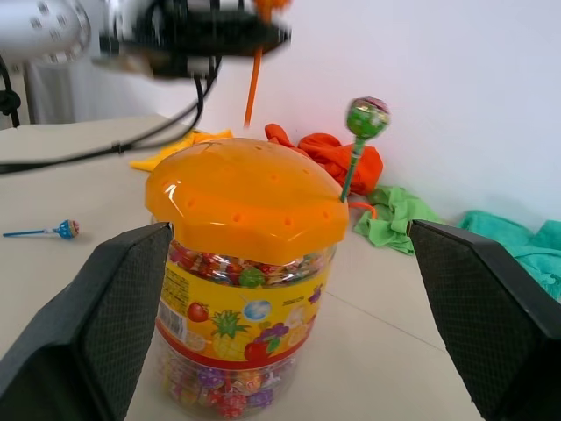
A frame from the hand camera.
Query: Measure the straight-line distance from the blue lollipop at [66, 230] to point [30, 339]. Say it as you would aloud.
Result: Forty-four centimetres
Query: From point [321, 274], how far is point [154, 22]? Say it as you would aloud.
Result: Twenty centimetres
Query: Pick the nearer of the blue lollipop at [66, 230] and point [30, 339].
Result: Point [30, 339]
Query: So how far away from us is point [154, 22] in this picture? Say it as you would aloud.
Result: Twenty-two centimetres
Query: Range to point [460, 356]? Say it as you would aloud.
Result: Seven centimetres
Query: Depth of point [321, 274] from the viewer? Say it as you would aloud.
Result: Twenty-four centimetres
Query: What's the depth to point [166, 31]? Say it as you would aloud.
Result: Twenty-one centimetres
Query: What's the distance from my viewpoint to point [158, 210]? Say it as you would aloud.
Result: Twenty-one centimetres
